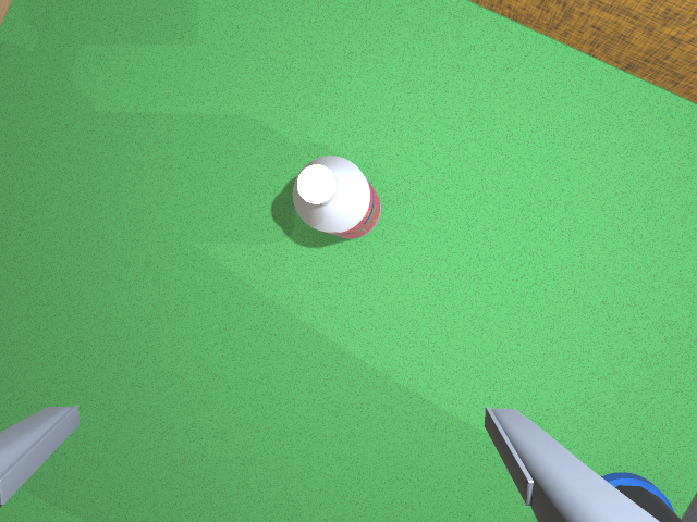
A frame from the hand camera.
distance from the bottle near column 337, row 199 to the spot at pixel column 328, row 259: 7.4 inches
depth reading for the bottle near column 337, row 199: 18.2 inches
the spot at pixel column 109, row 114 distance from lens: 26.8 inches
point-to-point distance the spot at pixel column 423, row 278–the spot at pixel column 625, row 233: 8.4 inches
